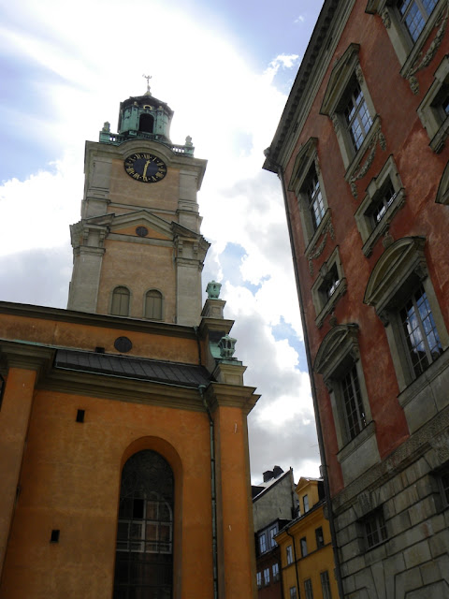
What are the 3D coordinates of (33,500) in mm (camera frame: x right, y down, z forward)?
(-5567, 5840, 16719)

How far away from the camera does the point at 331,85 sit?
16.3 m

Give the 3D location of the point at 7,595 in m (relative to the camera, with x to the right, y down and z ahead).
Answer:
(-5.74, 7.82, 15.17)

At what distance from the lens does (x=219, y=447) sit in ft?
62.8

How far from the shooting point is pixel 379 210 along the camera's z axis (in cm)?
1357

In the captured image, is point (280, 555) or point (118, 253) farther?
point (280, 555)

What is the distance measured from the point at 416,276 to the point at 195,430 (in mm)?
11074

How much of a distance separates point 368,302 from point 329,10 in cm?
914

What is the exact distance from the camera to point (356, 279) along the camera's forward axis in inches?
545

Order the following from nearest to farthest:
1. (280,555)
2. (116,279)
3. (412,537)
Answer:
(412,537) < (116,279) < (280,555)

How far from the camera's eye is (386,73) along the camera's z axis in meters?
13.5

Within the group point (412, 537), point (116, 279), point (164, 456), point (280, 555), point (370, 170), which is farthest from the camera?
point (280, 555)

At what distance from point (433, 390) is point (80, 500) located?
1154 cm

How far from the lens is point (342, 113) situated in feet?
53.0

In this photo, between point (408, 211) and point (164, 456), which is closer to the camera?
point (408, 211)

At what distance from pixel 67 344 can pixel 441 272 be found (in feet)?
52.3

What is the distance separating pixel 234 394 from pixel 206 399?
1106mm

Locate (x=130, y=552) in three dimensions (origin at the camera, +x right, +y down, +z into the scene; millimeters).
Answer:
(-2907, 7825, 17766)

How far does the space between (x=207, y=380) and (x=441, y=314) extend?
12.8 meters

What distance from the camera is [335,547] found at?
13.5m

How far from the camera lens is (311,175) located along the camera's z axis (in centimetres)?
1806

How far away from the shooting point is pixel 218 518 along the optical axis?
17953 mm

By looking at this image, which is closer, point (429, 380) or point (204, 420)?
point (429, 380)
